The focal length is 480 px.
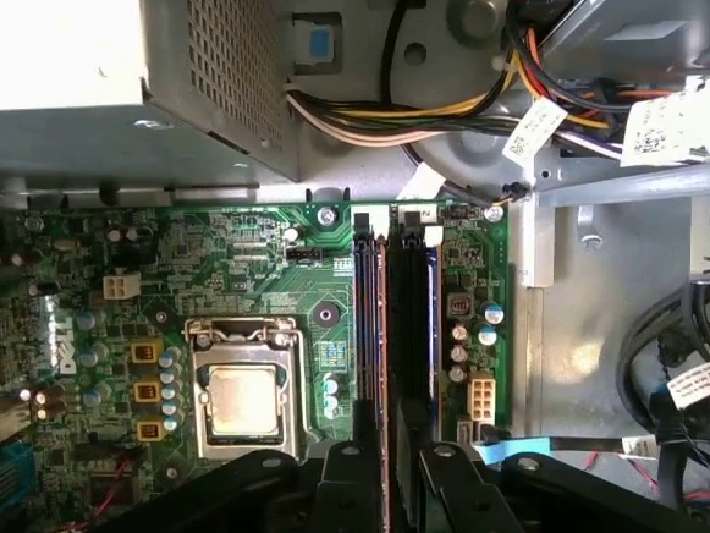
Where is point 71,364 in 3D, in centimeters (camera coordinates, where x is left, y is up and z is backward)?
(13.2, -4.6, -22.1)

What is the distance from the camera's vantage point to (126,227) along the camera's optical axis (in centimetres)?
21.4

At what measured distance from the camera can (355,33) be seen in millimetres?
213

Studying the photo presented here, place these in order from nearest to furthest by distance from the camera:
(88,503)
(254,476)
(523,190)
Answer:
(254,476), (523,190), (88,503)

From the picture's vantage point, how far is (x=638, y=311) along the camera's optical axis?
22.9 centimetres

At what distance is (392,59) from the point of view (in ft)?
0.702

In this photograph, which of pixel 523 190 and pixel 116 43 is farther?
pixel 523 190

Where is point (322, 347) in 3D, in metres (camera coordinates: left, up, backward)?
(0.015, -0.037, -0.217)

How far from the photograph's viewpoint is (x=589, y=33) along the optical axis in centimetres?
14.7

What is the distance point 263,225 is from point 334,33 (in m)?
0.090

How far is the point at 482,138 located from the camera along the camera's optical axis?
21.9 cm

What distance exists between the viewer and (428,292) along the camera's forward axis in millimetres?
191

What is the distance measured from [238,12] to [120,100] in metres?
0.067

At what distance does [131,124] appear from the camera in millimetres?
82

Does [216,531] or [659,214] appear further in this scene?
[659,214]

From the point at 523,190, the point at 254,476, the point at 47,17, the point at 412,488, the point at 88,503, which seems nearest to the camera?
the point at 47,17

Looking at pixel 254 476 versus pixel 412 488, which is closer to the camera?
pixel 254 476

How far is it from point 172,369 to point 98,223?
0.243ft

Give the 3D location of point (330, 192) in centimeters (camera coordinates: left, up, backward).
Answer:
(1.1, 3.3, -22.0)

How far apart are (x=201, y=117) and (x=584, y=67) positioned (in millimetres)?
152

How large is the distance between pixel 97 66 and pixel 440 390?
0.178m

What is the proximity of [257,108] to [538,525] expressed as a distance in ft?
0.411

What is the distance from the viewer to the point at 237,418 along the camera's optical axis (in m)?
0.217
